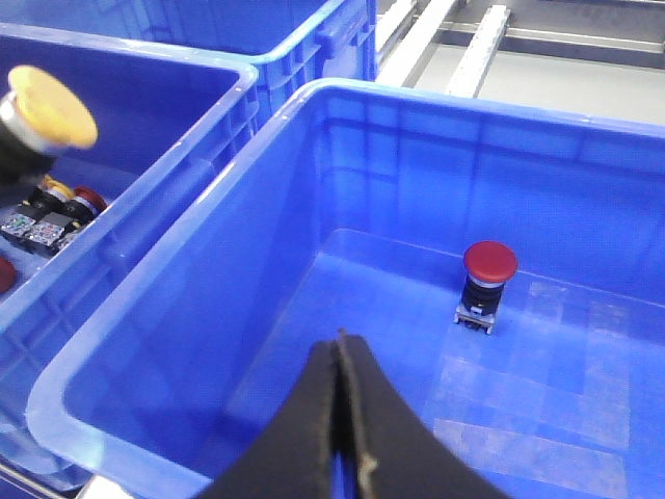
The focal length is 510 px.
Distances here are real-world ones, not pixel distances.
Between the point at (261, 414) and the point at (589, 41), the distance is 86 cm.
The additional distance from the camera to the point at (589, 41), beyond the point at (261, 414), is 51 cm.
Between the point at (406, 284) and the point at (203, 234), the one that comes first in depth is the point at (203, 234).
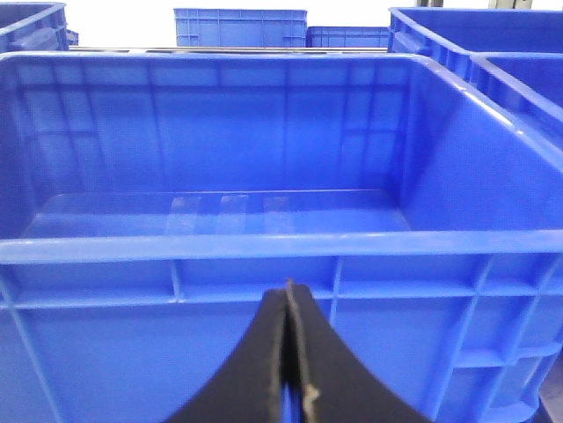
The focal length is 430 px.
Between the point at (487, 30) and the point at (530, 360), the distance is 67 cm.
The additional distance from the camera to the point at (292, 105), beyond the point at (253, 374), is 39 cm.
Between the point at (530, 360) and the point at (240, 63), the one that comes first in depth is the point at (530, 360).
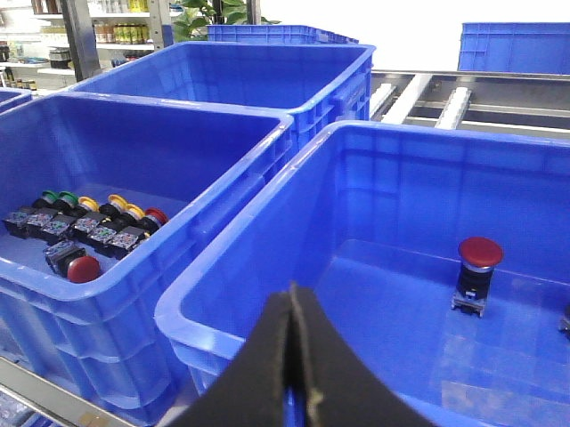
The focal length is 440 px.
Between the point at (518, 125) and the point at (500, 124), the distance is 4 cm.
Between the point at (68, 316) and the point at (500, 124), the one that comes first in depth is the point at (68, 316).
